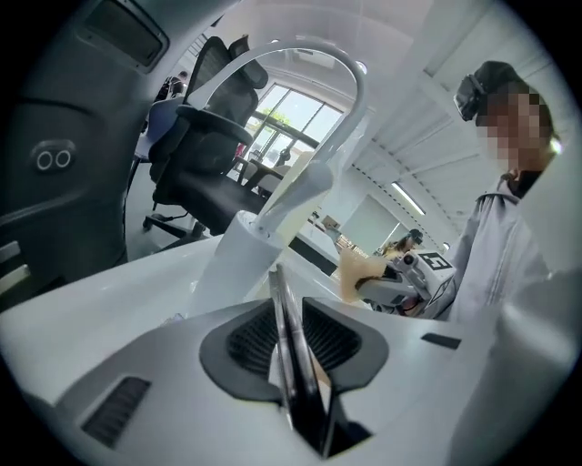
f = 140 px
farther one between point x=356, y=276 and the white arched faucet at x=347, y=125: Point x=356, y=276
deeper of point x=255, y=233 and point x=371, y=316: Point x=255, y=233
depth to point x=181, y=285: 12.7 cm
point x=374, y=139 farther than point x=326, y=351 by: 231.3 cm
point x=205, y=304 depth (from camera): 12.0 cm
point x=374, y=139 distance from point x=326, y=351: 360.1 cm
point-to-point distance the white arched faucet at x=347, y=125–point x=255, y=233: 13.3 cm
